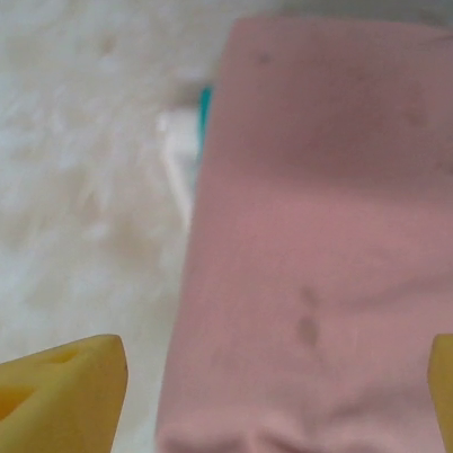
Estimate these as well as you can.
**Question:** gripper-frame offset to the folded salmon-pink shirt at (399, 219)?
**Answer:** right 0.056 m / down 0.027 m / forward 0.107 m

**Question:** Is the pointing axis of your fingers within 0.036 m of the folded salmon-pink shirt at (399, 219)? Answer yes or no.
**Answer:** no

